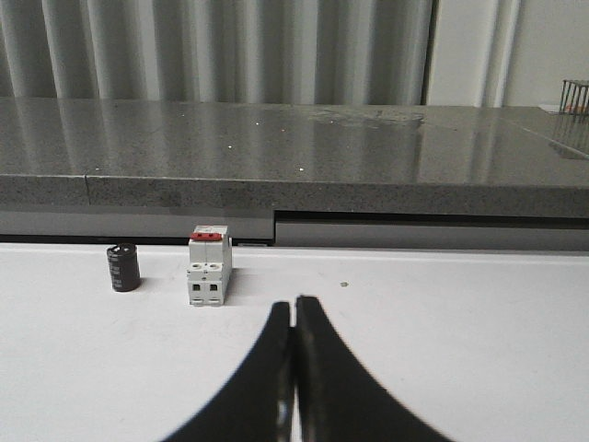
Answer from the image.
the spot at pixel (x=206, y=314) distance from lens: 46.3 cm.
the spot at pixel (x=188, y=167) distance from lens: 59.8 cm.
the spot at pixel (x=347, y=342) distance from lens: 42.6 cm.
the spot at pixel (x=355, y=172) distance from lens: 58.3 cm.
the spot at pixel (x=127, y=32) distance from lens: 108.7 cm.
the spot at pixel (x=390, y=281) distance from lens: 52.6 cm.
